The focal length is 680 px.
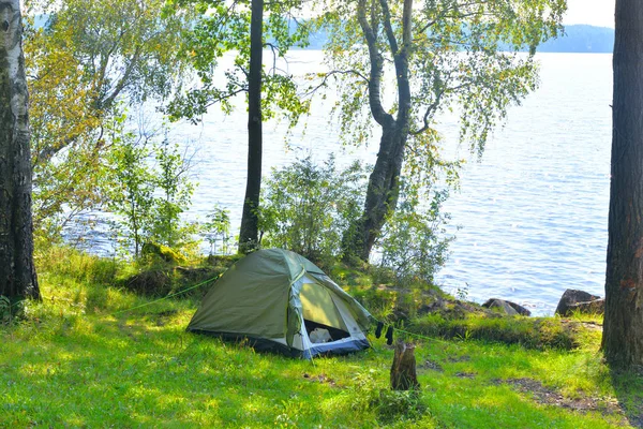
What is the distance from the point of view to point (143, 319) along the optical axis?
40.6ft

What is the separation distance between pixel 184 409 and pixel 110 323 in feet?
15.8

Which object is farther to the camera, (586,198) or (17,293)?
(586,198)

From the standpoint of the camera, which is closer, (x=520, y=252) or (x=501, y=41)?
(x=501, y=41)

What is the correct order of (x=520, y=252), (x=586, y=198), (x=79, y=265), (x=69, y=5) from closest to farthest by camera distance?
(x=79, y=265) < (x=69, y=5) < (x=520, y=252) < (x=586, y=198)

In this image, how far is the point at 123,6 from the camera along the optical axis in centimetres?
2525

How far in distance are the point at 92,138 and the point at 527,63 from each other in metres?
13.2

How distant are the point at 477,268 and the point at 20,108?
2184cm

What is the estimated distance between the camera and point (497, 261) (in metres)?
30.2

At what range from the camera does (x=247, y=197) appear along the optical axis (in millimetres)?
16719

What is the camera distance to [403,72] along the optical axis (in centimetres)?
1903

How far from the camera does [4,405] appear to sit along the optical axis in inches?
259

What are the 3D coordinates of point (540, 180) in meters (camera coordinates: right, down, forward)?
(14.59, -2.25, 45.47)

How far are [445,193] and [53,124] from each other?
408 inches

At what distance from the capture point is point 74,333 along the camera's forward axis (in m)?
10.3

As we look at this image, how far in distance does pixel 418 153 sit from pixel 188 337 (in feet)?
39.0

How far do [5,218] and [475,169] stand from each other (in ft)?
139

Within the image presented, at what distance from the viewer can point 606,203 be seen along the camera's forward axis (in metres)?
40.0

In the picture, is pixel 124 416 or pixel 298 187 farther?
pixel 298 187

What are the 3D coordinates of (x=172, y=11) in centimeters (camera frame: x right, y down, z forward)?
(-363, -493, 1659)

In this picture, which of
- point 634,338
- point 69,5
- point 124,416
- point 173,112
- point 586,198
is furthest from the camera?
point 586,198

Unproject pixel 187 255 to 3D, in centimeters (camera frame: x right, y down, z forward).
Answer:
(-321, 98, 1630)

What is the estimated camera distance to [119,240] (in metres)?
16.5
